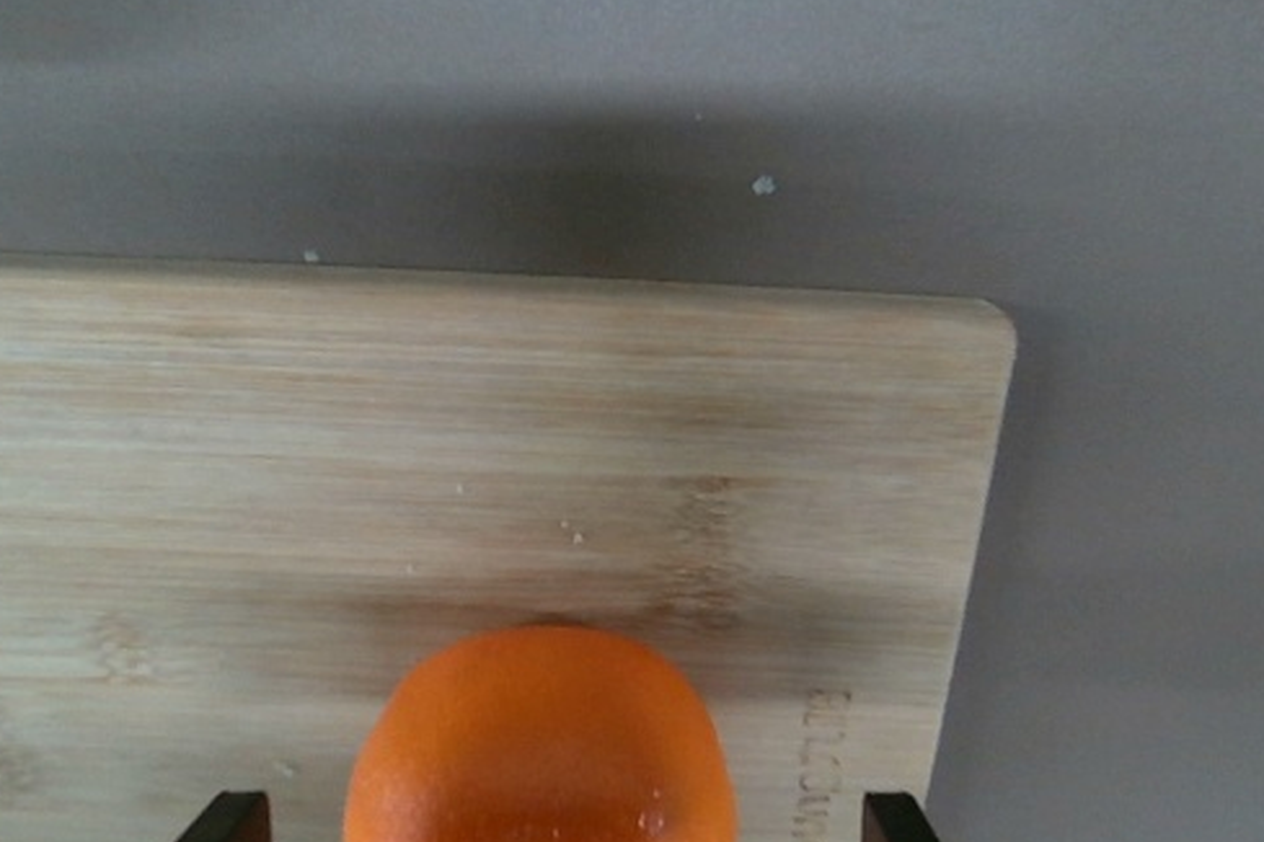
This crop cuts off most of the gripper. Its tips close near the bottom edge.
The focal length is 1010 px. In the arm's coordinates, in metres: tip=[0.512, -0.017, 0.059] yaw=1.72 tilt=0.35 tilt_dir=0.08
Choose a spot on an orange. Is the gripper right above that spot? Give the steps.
Orange: pixel (541, 814)
Where the gripper would land: (569, 796)
Offset right in the picture ≈ -0.004 m
Offset up in the picture ≈ -0.001 m
Picture right, in the arm's axes = (cos(yaw), sin(yaw)) = (cos(1.72), sin(1.72)) = (-0.149, 0.989)
Picture up, in the arm's axes = (-sin(yaw), cos(yaw)) = (-0.989, -0.149)
Move = offset right × picture right + offset up × picture up = -0.004 × (-0.149, 0.989) + (-0.001) × (-0.989, -0.149) = (0.002, -0.004) m
New position = tip + move = (0.512, -0.017) + (0.002, -0.004) = (0.514, -0.021) m
Distance to move = √(0.002² + (-0.004)²) = 0.004 m
Lined up (within 0.02 m)? 0.004 < 0.02, so yes
